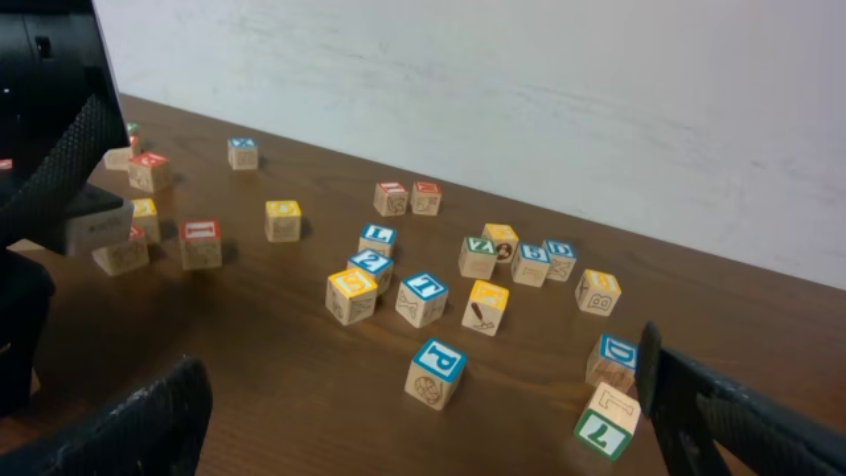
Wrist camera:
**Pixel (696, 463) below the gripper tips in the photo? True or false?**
True.

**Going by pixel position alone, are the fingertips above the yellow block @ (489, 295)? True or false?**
False.

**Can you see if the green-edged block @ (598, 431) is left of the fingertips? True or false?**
false

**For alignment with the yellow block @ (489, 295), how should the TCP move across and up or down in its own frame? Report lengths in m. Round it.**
The alignment correction needed for the yellow block @ (489, 295) in the end effector's frame is 0.06 m right and 0.12 m down.

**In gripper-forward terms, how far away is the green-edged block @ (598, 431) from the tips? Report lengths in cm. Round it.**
Roughly 13 cm ahead of the tips.

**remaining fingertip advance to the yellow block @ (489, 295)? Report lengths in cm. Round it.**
It's 24 cm.

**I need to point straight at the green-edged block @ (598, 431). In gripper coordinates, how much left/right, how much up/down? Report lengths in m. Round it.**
The gripper should go 0.12 m right and 0.17 m down.

